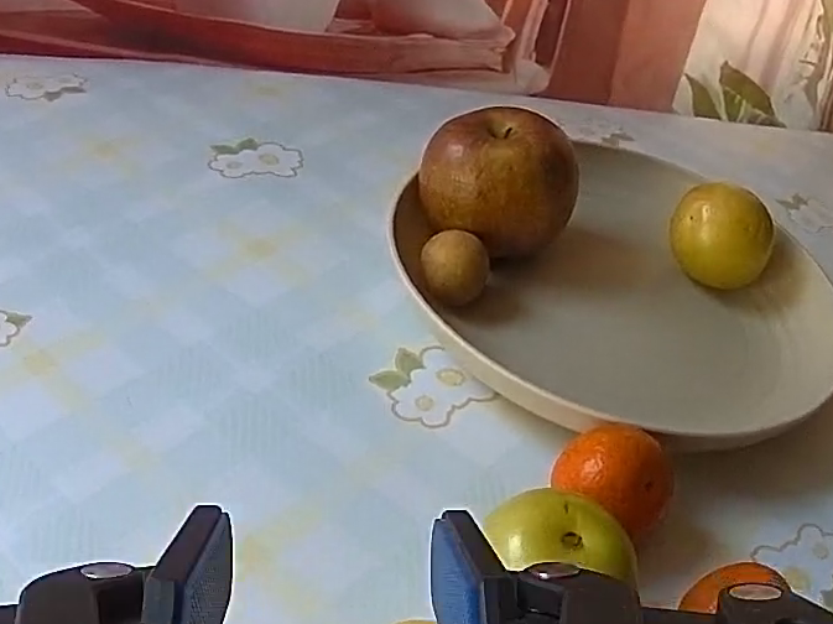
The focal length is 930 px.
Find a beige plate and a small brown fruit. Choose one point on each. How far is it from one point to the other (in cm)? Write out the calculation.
Beige plate: at (665, 362), depth ≈ 34.9 cm
Small brown fruit: at (453, 269), depth ≈ 34.6 cm
Difference across the image ≈ 9.3 cm
Depth difference = 34.9 - 34.6 = 0.3 cm
Distance = √(difference across the image² + depth difference²) = √(9.3² + 0.3²) = 9.3 cm
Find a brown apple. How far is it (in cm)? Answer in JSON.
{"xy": [500, 182], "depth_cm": 34.9}
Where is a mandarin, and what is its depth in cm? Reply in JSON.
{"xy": [610, 479], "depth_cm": 26.1}
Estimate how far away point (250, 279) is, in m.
0.37
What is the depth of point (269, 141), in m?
0.46
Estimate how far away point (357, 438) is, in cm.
30.8
